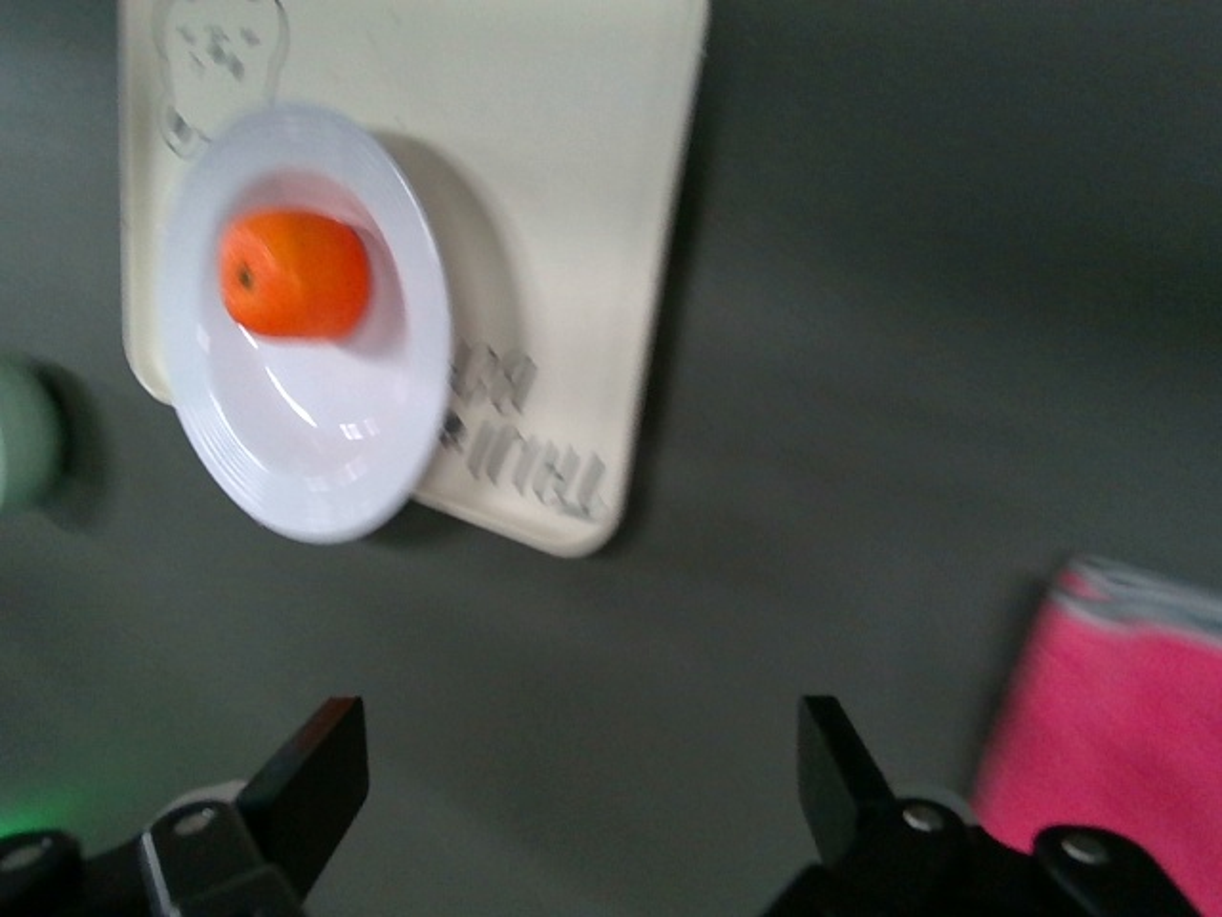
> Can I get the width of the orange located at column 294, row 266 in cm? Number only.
7.1
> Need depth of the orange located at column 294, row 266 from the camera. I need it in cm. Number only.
35.0
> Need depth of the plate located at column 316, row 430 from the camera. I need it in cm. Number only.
42.4
